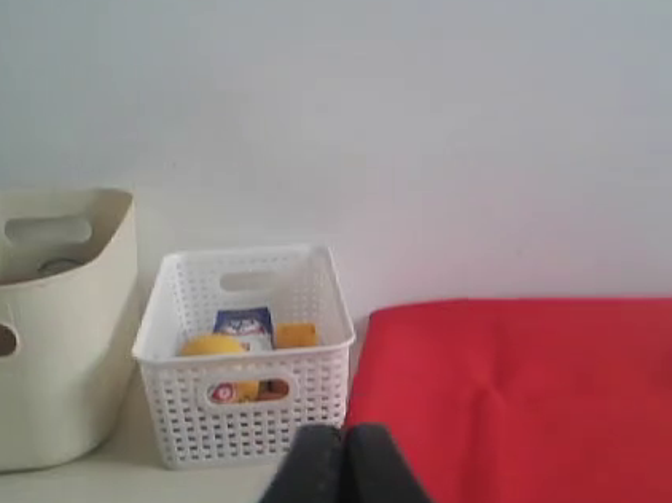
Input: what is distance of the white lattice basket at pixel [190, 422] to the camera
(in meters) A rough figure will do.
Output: About 0.51 meters
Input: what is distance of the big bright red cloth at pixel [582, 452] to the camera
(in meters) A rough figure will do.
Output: About 0.53 meters
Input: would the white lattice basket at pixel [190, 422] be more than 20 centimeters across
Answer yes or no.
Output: No
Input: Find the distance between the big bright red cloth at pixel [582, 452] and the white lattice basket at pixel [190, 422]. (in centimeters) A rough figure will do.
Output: About 26 centimeters
